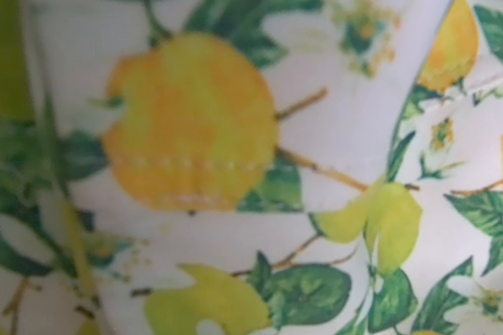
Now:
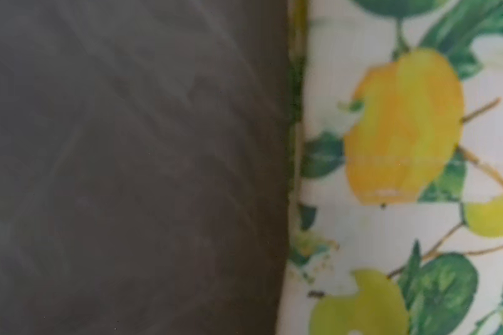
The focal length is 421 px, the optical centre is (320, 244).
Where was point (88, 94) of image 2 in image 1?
out of view
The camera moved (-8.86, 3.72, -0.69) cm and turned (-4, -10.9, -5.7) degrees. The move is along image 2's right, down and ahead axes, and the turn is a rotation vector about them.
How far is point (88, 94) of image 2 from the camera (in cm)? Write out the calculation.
In image 1: out of view, so can't triangulate
Estimated depth ≈ 6.8 cm
